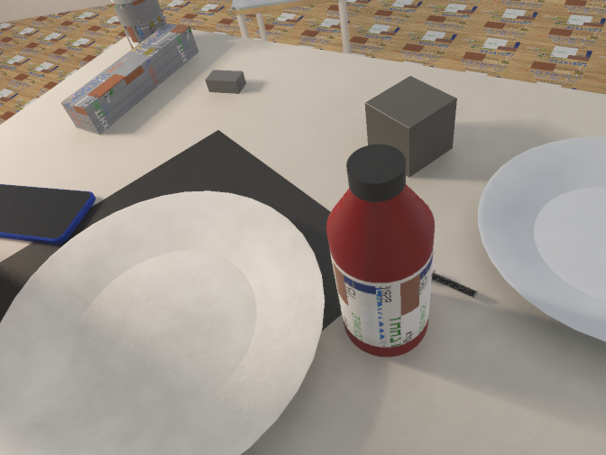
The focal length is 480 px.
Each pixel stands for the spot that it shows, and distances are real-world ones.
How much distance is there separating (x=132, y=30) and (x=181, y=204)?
0.352m

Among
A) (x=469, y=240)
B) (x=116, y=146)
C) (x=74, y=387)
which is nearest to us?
(x=74, y=387)

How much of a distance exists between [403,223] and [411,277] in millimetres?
37

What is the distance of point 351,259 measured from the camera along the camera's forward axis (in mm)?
264

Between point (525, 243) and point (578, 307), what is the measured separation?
0.064 metres

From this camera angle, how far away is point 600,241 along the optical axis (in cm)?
36.8

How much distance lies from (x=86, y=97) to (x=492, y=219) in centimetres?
47.9

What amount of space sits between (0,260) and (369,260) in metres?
0.391

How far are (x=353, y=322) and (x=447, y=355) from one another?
0.072m

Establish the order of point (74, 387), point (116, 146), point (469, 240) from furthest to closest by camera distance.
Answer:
point (116, 146)
point (469, 240)
point (74, 387)

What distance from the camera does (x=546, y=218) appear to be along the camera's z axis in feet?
1.279

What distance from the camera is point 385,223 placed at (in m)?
0.251

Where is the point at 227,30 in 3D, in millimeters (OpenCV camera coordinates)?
(-422, -1105, 2680)

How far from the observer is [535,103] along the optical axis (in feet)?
1.617

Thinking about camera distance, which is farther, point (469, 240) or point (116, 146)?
point (116, 146)

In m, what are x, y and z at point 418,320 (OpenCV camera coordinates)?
(0.076, 0.061, 0.315)

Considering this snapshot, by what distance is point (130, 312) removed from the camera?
0.393 metres

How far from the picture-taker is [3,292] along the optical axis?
17.17 inches

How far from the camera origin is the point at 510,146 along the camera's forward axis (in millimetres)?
457

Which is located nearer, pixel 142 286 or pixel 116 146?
pixel 142 286

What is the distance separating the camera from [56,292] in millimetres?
407

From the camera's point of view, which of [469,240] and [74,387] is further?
[469,240]

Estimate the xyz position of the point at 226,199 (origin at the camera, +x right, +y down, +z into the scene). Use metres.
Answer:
(-0.070, -0.025, 0.438)
